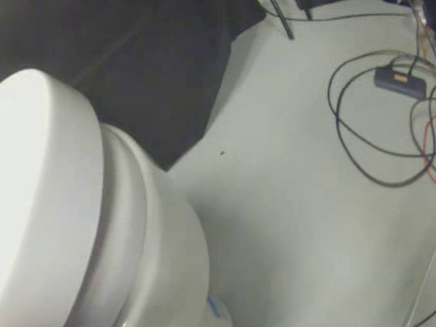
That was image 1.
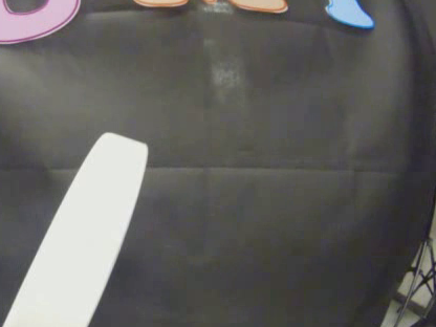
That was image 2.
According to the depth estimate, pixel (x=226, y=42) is 0.72 m from the camera.
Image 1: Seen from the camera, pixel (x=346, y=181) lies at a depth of 0.53 m.
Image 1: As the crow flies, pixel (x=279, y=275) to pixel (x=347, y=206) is 0.16 m.
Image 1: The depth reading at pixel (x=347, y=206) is 0.50 m.
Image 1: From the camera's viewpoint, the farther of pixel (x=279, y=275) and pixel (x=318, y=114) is pixel (x=318, y=114).
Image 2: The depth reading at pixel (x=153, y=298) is 0.70 m.
